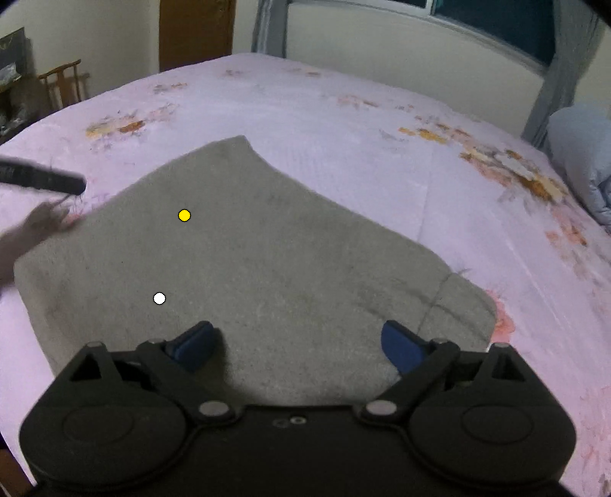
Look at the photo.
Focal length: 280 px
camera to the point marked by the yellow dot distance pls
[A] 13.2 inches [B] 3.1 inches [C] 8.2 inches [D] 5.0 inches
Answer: C
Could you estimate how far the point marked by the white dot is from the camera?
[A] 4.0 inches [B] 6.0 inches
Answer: B
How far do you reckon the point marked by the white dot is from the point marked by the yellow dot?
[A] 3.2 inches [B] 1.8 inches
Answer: A
